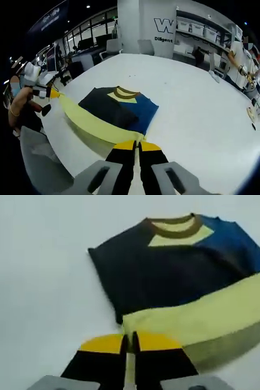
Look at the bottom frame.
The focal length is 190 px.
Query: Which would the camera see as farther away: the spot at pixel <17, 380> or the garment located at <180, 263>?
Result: the garment located at <180, 263>
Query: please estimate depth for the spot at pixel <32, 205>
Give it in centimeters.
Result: about 39.5 centimeters
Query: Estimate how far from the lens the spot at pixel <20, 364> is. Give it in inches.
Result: about 8.5 inches
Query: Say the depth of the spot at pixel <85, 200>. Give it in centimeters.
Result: about 40.9 centimeters
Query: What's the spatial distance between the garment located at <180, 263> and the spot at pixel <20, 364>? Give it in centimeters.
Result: about 30.0 centimeters
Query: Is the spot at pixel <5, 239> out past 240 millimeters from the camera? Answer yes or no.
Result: yes
